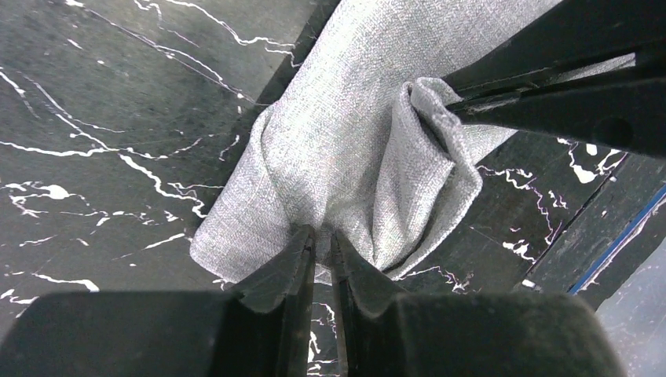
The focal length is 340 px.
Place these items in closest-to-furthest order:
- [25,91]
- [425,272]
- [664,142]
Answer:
[664,142] < [25,91] < [425,272]

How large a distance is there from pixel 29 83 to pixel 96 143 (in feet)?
0.087

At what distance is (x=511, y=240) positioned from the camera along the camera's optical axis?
0.230 meters

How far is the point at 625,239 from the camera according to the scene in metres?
0.275

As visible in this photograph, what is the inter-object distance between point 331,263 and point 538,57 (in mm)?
114

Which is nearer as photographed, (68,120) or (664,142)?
(664,142)

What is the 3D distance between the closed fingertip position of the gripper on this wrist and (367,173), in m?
0.033

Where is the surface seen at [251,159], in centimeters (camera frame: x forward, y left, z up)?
(13.6, 3.0, 1.3)

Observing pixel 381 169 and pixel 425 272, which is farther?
pixel 425 272

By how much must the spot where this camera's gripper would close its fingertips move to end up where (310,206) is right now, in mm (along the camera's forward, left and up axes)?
(1, 5, 11)

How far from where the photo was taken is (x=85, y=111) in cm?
12.2

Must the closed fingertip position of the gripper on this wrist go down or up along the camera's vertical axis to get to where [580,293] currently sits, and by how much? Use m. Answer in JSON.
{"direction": "down", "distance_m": 0.069}

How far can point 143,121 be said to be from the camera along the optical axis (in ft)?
0.423

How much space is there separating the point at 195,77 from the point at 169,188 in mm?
47

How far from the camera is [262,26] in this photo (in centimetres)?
12.8

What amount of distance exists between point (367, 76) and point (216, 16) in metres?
0.061

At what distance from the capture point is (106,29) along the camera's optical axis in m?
0.113

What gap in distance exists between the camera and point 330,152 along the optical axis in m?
0.146

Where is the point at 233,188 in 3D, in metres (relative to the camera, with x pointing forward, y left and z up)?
(0.141, 0.039, 0.001)

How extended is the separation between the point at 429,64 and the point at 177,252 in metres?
0.140

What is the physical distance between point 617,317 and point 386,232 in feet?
1.126

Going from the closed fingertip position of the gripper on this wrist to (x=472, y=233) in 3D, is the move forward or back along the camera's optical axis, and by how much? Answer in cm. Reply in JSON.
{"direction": "forward", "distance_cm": 6.4}

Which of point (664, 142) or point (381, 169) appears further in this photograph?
point (381, 169)

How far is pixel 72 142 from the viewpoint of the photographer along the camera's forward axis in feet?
0.409

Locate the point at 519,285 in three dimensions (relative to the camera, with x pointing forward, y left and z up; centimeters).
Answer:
(25.8, -14.8, -7.2)

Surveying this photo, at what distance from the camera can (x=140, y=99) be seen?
0.126 metres

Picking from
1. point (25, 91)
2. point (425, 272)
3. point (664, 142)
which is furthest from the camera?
point (425, 272)
